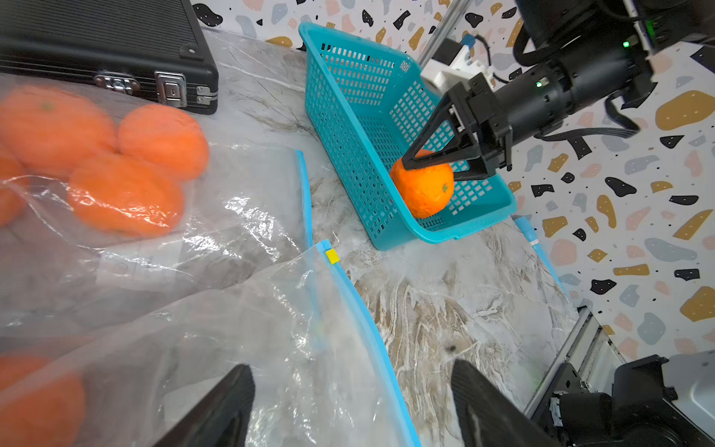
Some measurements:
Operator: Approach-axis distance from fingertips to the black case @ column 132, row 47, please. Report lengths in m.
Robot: 0.240m
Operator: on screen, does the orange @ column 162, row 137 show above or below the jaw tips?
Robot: above
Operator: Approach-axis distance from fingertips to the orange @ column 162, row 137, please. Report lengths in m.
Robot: 0.168m
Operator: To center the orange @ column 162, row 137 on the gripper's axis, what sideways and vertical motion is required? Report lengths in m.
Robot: 0.166m left, then 0.059m up
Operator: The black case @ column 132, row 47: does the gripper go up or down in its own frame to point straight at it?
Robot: up
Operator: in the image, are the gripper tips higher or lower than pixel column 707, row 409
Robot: higher
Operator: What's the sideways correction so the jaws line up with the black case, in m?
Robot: 0.220m left
